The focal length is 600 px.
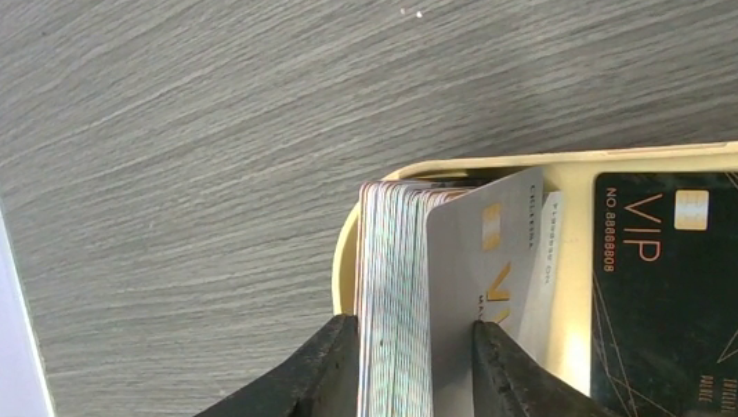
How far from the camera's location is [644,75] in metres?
0.168

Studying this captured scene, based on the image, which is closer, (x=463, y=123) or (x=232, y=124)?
(x=463, y=123)

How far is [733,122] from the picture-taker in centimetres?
15.7

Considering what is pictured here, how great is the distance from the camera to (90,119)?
0.309 metres

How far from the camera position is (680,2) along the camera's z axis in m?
0.162

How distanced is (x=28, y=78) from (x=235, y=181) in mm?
153

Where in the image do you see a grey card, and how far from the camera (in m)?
(488, 256), 0.153 m

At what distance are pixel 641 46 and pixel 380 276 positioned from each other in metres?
0.100

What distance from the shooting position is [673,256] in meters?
0.164

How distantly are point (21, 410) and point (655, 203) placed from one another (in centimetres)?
39.3

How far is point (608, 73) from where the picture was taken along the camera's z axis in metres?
0.174

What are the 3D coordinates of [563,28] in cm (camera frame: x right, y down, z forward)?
(5.9, -5.4, 18.0)

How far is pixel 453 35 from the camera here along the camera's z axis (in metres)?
0.200

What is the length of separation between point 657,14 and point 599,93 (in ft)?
0.085

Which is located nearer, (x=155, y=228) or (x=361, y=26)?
(x=361, y=26)

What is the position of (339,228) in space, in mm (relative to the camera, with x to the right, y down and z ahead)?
(-11, 8, 232)

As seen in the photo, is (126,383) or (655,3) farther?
(126,383)

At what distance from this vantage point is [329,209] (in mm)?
234
